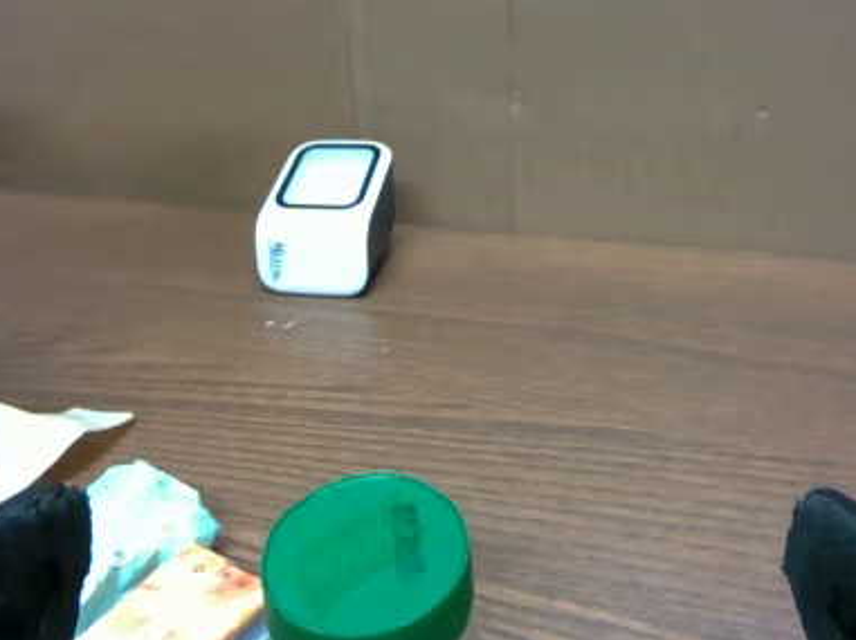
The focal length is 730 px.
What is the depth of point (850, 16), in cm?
50.5
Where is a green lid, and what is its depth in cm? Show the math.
Pixel: (367, 573)
Edge pixels: (261, 567), (470, 567)
Size in pixels = 470 - 261 = 209 px
Physical size ≈ 6.4 cm
Distance from the camera = focal length * physical size / size in pixels = 730 * 6.4 / 209 = 22.4 cm
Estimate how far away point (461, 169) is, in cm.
65.7
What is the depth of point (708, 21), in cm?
53.7
